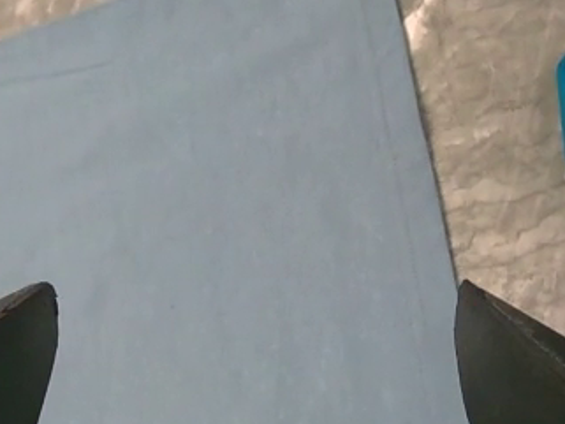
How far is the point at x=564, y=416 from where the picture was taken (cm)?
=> 9.2
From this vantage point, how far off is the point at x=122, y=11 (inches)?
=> 15.1
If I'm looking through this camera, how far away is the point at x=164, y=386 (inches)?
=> 14.1
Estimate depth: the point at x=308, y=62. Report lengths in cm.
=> 34.7
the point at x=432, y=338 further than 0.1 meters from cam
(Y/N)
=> Y
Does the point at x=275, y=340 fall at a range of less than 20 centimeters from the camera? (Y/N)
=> N
